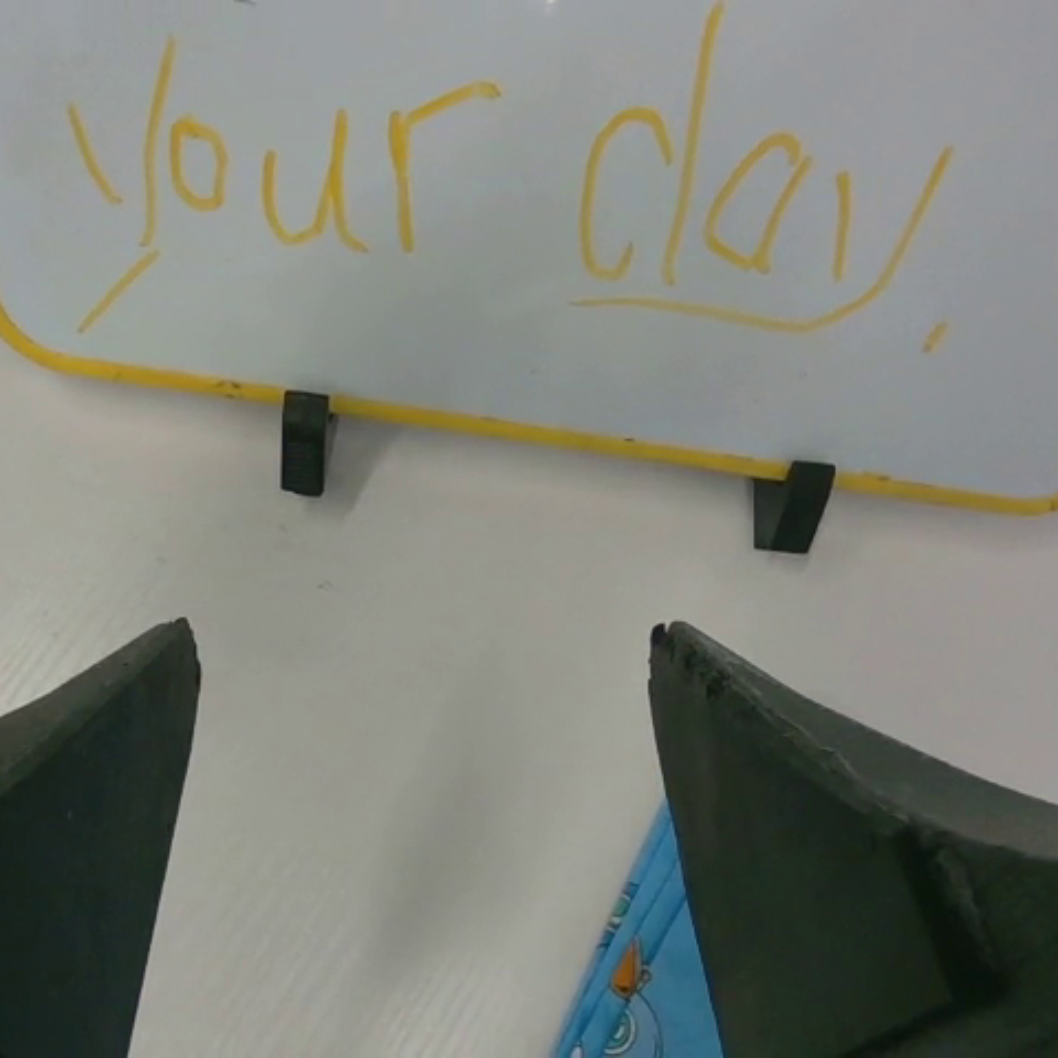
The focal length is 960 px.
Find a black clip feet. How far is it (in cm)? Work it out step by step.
Position in the image: (307, 441)
Edge pixels: (296, 495), (311, 392)
Apparent size = √((311 - 296)² + (495 - 392)²) = 104 px
True size ≈ 3.1 cm
Distance = focal length · true size / apparent size = 960 · 3.1 / 104 = 28.6 cm
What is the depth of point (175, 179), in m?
0.252
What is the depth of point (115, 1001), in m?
0.111
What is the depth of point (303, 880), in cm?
27.0
